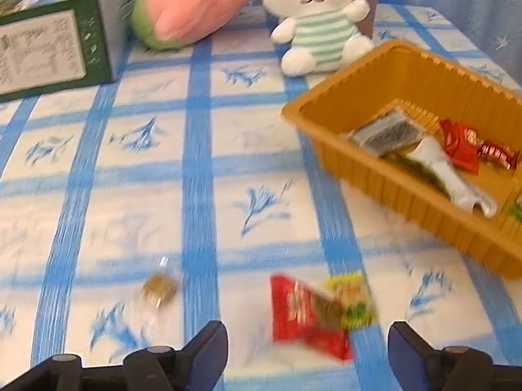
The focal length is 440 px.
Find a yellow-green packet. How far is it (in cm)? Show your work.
Pixel: (350, 301)
Edges: (343, 273), (360, 327)
Span in the image = sqrt((360 - 343)^2 + (327 - 273)^2) = 57 px
Actual span ≈ 4.3 cm
Distance = focal length * actual span / span in the image = 440 * 4.3 / 57 = 33.2 cm
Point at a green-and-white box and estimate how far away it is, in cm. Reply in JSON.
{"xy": [45, 29], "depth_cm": 41.8}
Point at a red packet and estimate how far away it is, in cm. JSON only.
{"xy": [305, 315], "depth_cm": 26.9}
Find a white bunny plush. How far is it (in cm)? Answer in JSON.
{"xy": [319, 3], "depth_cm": 46.1}
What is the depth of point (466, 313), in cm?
32.0
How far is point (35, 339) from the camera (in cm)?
27.7
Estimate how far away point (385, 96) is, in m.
0.476
